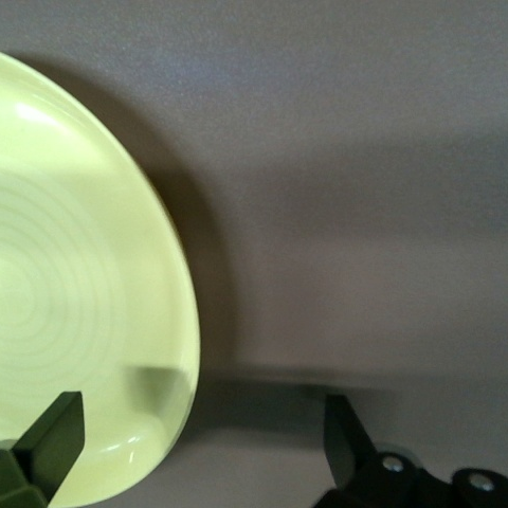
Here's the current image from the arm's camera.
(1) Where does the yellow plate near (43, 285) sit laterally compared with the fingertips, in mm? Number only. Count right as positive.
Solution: -62
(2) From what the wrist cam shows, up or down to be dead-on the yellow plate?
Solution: up
